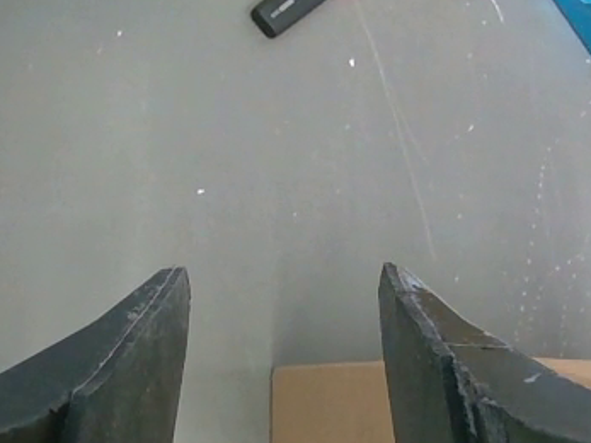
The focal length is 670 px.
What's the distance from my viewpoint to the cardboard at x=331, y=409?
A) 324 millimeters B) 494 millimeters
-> A) 324 millimeters
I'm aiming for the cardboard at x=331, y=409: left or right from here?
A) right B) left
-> A) right
